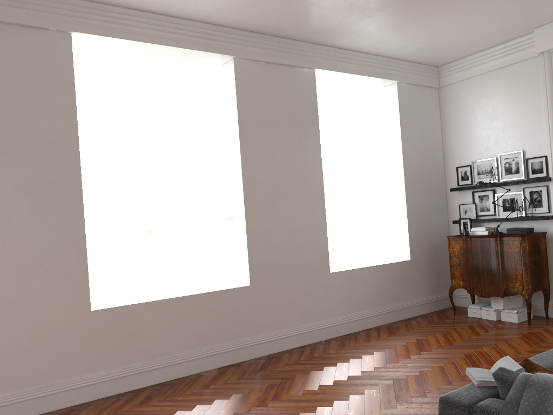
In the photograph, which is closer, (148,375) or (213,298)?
(148,375)

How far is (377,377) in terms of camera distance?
4779 millimetres

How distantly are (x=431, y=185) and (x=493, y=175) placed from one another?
94 centimetres

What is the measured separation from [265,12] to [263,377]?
158 inches

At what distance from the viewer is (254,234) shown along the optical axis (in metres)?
5.87

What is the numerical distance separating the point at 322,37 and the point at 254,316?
371 cm

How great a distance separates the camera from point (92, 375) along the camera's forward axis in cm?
474

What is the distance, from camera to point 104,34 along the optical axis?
4924mm

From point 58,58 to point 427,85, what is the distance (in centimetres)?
561

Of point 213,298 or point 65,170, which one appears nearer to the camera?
point 65,170

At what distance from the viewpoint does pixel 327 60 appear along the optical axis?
6606mm

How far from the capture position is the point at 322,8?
5425 millimetres

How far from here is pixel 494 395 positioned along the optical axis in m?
2.50

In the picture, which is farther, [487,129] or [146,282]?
[146,282]

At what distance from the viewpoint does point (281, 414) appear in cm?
405

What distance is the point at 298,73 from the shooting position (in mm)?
6377

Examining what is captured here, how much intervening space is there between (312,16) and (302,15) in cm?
13

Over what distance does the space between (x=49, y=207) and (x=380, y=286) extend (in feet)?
15.0

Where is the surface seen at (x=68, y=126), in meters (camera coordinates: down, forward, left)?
(-0.90, 4.73, 2.05)

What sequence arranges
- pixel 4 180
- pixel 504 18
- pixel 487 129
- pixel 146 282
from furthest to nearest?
pixel 146 282 > pixel 487 129 > pixel 504 18 > pixel 4 180

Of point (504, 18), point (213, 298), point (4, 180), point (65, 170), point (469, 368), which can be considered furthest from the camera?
point (504, 18)

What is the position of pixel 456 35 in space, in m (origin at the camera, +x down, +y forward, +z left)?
(-2.51, 6.59, -2.48)

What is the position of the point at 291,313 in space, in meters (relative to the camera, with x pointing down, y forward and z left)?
(1.22, 6.13, -0.20)
